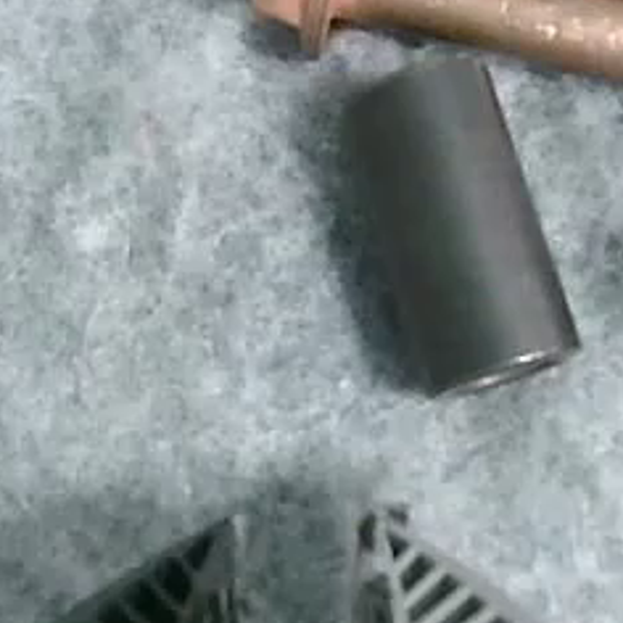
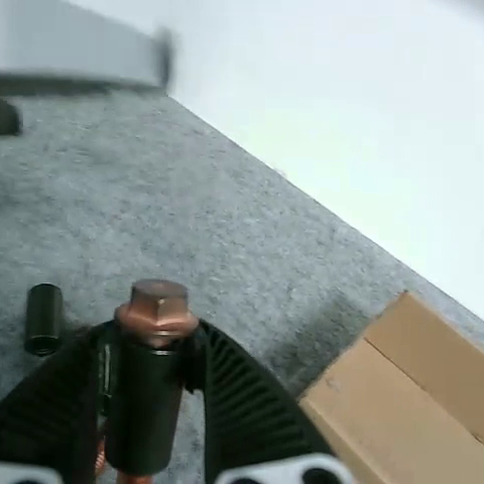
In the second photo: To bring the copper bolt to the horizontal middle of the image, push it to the right.
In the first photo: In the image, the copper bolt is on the right.
